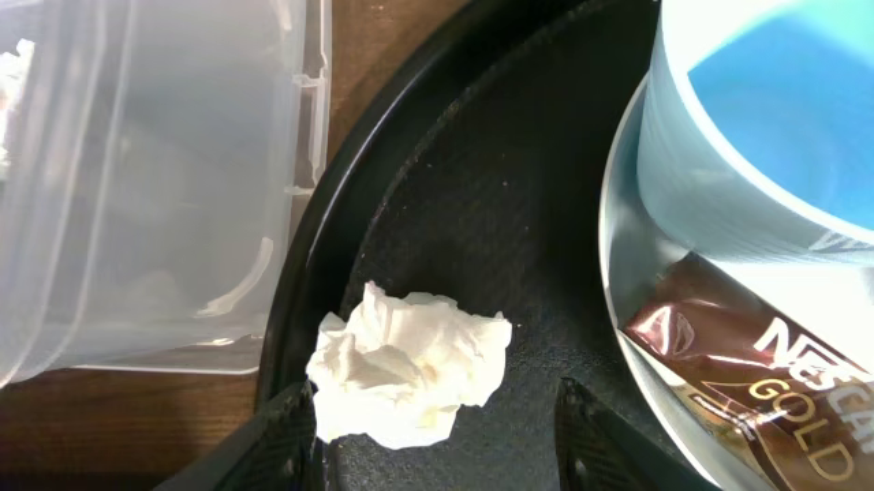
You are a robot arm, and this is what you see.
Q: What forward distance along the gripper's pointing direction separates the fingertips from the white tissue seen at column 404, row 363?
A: 2.5 centimeters
